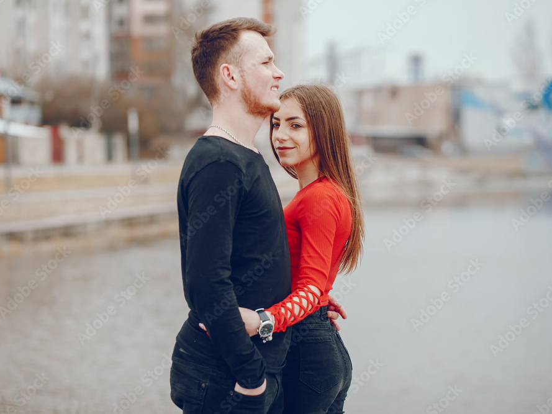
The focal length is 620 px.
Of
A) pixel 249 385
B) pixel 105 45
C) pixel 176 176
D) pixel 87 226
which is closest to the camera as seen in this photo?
pixel 249 385

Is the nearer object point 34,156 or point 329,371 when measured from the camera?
point 329,371

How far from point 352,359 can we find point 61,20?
199 feet

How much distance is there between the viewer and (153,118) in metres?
49.3

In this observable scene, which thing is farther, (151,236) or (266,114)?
(151,236)

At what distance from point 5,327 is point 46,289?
2281 millimetres

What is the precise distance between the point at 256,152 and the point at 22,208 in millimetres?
15396

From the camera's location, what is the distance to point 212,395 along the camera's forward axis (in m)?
2.00

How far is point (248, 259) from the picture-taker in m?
1.98

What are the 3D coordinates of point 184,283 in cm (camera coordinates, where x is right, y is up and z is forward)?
(-30, -25, 202)

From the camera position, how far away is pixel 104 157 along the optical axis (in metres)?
40.5

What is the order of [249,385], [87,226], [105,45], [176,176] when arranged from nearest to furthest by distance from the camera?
[249,385]
[87,226]
[176,176]
[105,45]

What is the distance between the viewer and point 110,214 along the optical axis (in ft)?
54.1

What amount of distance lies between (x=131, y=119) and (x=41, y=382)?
2850cm

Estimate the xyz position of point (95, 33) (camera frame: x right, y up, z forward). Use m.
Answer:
(-18.69, 18.05, 63.75)

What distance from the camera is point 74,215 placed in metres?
17.3

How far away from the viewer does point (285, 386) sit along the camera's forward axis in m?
2.24

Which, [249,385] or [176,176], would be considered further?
[176,176]

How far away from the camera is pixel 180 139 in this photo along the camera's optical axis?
176 feet

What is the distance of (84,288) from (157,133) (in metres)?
42.0

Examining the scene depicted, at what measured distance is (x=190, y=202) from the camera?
1.89 meters

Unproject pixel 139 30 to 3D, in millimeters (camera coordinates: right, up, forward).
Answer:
(-15712, 20353, 70680)

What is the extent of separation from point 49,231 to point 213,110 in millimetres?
12589
